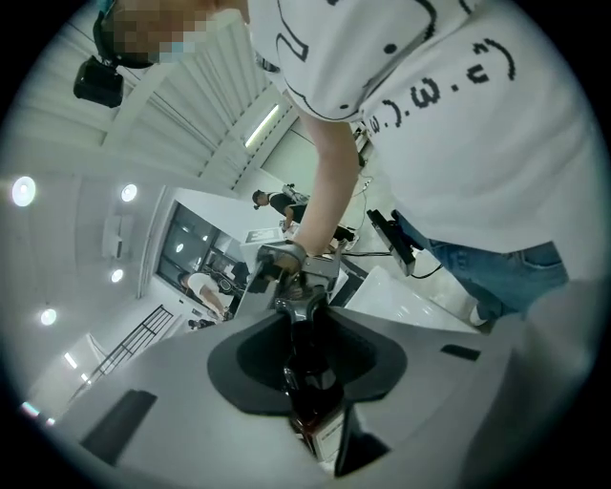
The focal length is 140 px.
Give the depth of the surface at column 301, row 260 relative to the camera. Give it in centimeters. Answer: 19.5 cm.
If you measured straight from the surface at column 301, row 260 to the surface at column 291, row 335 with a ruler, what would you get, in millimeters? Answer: 116 mm.
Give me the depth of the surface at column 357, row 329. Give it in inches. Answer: 2.5 in.
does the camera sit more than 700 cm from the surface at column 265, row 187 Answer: No.
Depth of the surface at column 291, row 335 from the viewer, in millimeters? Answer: 84 mm.
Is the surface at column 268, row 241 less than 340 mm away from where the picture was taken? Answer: Yes.
